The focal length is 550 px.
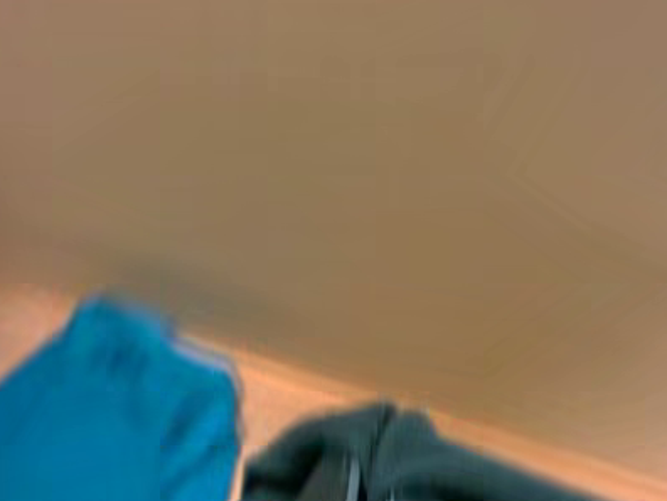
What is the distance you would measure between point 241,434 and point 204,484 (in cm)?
6.3

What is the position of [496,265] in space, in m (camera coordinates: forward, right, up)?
(0.431, 0.131, -0.012)

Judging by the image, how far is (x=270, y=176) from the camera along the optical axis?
439mm

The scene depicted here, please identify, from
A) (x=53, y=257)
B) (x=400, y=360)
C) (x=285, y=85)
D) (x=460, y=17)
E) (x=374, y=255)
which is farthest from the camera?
(x=53, y=257)

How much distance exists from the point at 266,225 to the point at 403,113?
164 mm

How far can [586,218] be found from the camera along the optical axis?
0.379m

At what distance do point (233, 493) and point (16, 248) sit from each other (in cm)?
34.4

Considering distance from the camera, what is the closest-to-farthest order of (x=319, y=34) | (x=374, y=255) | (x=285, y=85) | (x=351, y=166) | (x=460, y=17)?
(x=460, y=17) < (x=319, y=34) < (x=285, y=85) < (x=351, y=166) < (x=374, y=255)

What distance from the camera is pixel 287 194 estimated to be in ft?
1.462

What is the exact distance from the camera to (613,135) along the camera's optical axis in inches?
13.18

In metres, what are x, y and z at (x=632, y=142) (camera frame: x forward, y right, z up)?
(0.334, 0.190, 0.069)

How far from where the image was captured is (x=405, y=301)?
487 millimetres

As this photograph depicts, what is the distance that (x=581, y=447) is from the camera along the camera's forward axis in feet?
1.839

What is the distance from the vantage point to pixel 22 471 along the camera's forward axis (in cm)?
47.6

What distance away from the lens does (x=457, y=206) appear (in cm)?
40.5

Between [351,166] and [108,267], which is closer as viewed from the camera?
[351,166]

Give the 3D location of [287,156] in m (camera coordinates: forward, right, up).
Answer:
(0.420, -0.034, 0.071)

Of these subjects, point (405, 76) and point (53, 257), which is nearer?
point (405, 76)

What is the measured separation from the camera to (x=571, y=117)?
33.6 cm

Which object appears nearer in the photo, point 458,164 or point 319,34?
point 319,34

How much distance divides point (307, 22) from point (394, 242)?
0.180 meters

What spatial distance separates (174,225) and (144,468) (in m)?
0.218

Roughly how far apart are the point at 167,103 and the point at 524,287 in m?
0.314
